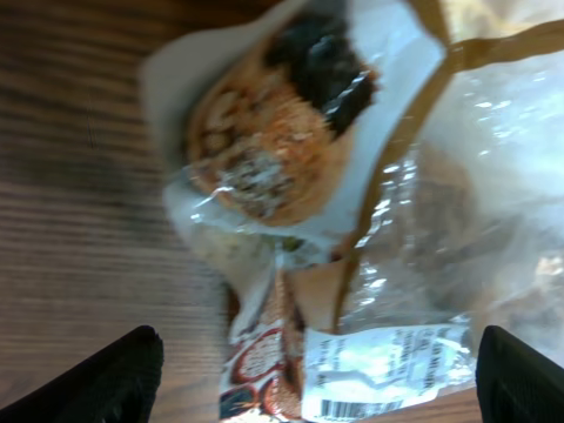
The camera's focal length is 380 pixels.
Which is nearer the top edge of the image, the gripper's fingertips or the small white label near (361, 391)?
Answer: The gripper's fingertips.
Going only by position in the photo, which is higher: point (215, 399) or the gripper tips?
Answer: The gripper tips.
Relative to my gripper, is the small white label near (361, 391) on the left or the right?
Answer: Right.
